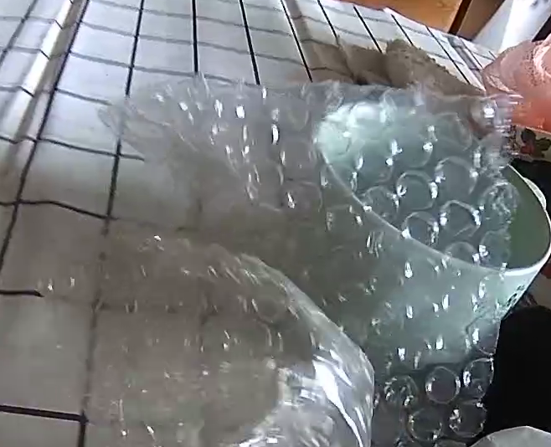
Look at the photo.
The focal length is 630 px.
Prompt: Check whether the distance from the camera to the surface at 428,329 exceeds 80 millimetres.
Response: Yes

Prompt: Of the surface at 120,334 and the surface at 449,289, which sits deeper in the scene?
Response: The surface at 120,334

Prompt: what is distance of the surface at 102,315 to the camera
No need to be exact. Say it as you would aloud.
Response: Two hundred twelve millimetres

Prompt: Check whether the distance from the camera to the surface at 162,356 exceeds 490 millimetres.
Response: No

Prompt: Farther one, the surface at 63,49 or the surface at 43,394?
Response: The surface at 63,49

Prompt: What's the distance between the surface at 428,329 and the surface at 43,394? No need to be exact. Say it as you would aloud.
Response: One hundred twenty millimetres

